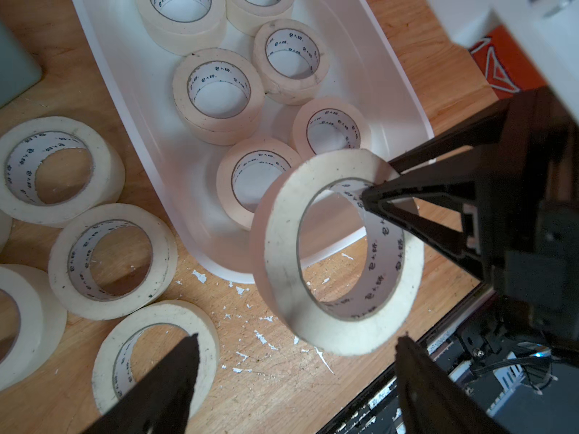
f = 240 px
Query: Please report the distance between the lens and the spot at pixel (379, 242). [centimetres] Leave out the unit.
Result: 16.6
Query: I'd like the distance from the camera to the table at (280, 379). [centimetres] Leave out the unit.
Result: 28.8
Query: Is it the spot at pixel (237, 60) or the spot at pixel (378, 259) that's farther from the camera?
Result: spot at pixel (237, 60)
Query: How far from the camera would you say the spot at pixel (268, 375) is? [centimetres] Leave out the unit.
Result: 28.5
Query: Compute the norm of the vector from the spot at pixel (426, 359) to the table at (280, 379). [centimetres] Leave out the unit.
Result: 25.5
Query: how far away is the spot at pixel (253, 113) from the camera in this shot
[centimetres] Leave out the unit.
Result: 28.2
